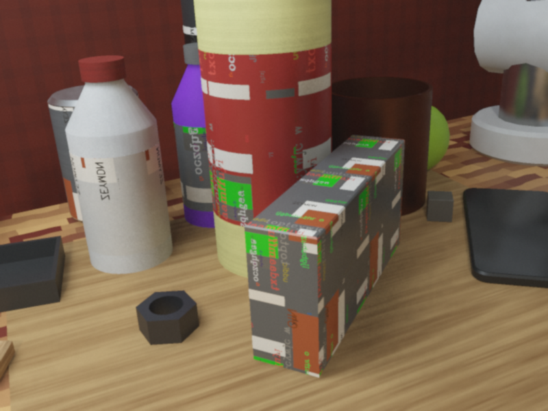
**Question:** Quick sanity check: the bottle located at 118,171 more than 800 millimetres out from the camera?
**Answer:** nope

**Question:** Ranking the box located at 322,252 and the cube located at 440,206 by distance from the camera, which comes out farther?
**Answer:** cube

**Question:** Pixel 268,103 and the box located at 322,252: distance? (in mm)
**Answer:** 114

